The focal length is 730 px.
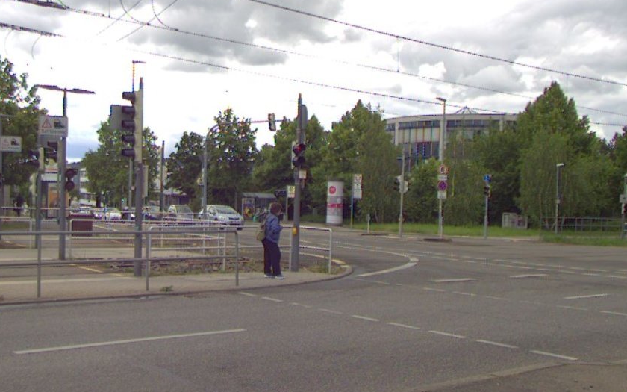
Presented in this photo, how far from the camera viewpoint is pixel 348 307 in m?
10.9

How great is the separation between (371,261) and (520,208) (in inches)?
1647

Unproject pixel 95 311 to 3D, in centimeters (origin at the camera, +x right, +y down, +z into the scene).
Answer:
(-286, 146, 932)

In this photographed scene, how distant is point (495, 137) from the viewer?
230ft

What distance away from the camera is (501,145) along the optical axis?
226 feet

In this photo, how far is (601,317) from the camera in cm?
1101

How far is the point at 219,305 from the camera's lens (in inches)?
411

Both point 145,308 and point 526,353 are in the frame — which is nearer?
point 526,353

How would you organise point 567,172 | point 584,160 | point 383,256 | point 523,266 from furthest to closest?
point 584,160 → point 567,172 → point 383,256 → point 523,266

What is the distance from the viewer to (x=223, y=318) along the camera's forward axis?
9.22m

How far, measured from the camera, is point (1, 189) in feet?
129

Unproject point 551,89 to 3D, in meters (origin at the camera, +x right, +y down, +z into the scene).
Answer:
(21.12, -9.20, 72.28)

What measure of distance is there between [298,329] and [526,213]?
53.9 m

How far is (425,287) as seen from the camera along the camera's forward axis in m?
14.1

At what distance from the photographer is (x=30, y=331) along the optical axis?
7.69m

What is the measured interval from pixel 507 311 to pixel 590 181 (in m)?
61.6

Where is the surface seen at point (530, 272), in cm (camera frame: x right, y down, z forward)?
(487, 172, 1822)

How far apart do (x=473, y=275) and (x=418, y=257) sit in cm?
476

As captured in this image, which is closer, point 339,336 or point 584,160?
point 339,336

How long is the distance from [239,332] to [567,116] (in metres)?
67.7

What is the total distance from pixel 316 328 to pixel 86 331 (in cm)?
271

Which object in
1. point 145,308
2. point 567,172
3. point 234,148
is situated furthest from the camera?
point 234,148

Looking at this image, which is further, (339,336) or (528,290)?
(528,290)
